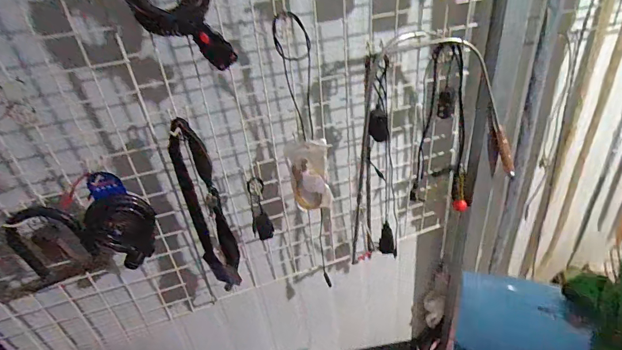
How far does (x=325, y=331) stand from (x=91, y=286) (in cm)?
63.2

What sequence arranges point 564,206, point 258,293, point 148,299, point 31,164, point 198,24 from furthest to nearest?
point 564,206 > point 258,293 > point 148,299 > point 31,164 > point 198,24

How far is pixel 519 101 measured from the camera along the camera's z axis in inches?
29.15

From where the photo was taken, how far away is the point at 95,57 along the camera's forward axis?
1.669 ft

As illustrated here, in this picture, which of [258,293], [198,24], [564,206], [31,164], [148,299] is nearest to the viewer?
[198,24]

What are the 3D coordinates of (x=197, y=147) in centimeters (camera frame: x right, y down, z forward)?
(-18.3, -4.4, 58.5)

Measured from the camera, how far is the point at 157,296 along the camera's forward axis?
0.748 m

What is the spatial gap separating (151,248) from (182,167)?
164 mm

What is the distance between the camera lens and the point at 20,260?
63.2 cm

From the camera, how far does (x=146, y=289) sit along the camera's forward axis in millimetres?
738

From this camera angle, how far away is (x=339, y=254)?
889mm

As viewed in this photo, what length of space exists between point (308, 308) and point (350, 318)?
158mm

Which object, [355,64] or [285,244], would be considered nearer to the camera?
[355,64]

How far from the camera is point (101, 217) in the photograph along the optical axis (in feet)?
1.982

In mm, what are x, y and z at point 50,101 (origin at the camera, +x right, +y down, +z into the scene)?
(-386, -109, 542)

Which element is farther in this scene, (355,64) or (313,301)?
(313,301)

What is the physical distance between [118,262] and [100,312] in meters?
0.157

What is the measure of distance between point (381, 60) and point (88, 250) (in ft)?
1.987

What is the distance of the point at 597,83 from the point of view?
794 millimetres

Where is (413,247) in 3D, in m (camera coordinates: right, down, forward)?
(0.281, 0.199, 1.002)

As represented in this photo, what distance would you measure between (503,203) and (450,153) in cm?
19.7

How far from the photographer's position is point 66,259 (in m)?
0.643
